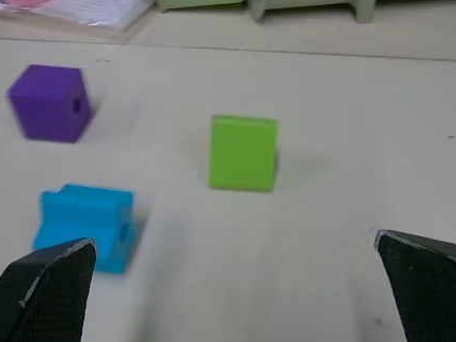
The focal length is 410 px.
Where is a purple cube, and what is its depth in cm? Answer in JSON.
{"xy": [48, 96], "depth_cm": 19.9}
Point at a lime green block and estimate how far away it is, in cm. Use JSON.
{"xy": [243, 141], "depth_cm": 18.0}
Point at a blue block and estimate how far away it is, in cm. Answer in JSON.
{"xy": [76, 212], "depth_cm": 14.9}
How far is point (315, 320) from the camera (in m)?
0.14
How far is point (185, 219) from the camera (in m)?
0.18
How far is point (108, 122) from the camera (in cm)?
22.8
